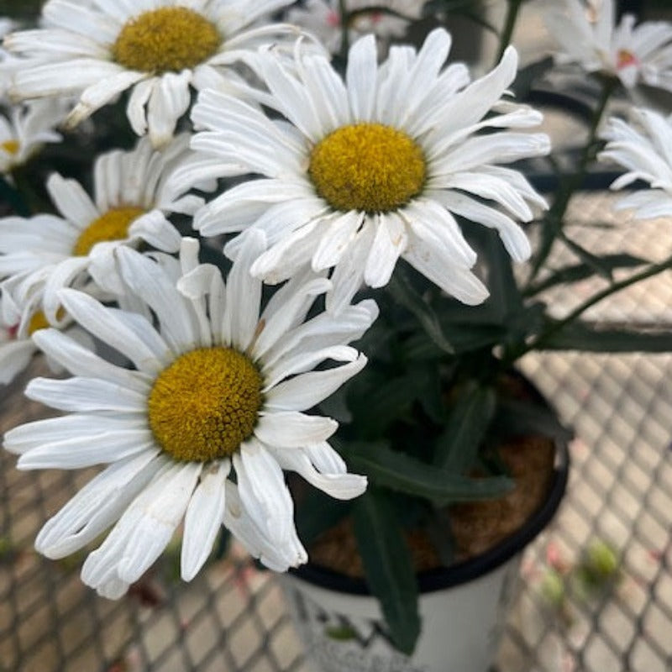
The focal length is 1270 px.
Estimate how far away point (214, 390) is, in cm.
45.7
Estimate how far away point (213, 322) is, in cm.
47.3
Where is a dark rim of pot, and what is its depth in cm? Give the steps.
Pixel: (469, 564)
Edges: (307, 582), (559, 504)
Apparent span = √((559 - 307)² + (582 - 504)²) = 264 px
Physical span ≈ 11.8 cm
Depth = focal length × physical span / apparent span = 1270 × 11.8 / 264 = 56.8 cm
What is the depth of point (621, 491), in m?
0.741
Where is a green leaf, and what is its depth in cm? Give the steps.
Pixel: (420, 475)
Edges: (348, 457), (504, 494)
Apparent span = √((504 - 348)² + (494 - 457)²) = 160 px
Physical span ≈ 6.4 cm
Depth = focal length × physical span / apparent span = 1270 × 6.4 / 160 = 50.8 cm
